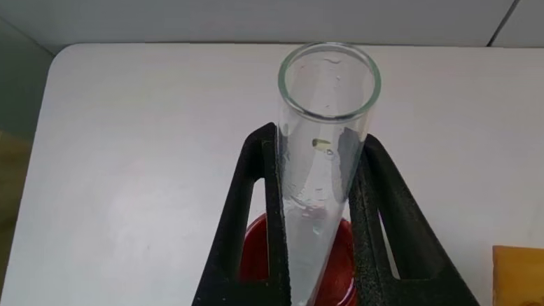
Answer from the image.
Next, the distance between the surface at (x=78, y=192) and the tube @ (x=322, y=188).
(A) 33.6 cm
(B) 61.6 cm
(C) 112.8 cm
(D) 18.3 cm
A
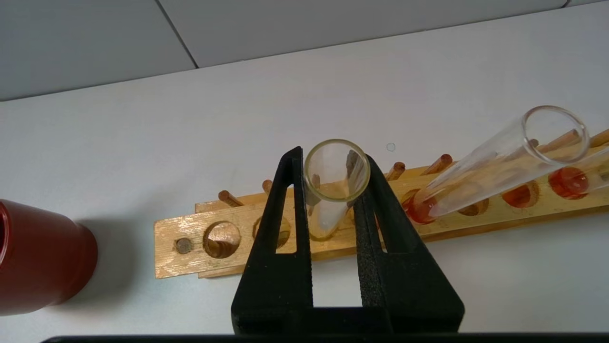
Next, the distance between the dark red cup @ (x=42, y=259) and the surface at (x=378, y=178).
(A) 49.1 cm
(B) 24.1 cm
B
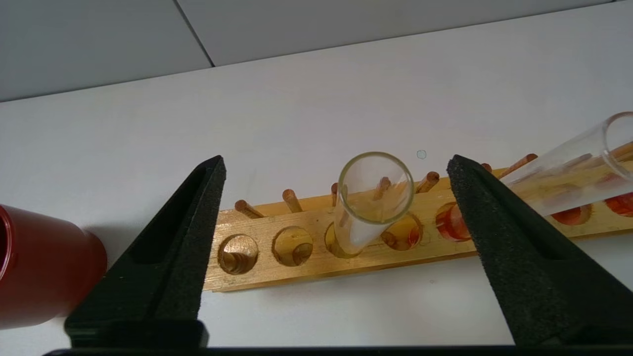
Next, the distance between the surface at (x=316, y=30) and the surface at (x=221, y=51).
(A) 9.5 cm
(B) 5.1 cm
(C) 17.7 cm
A
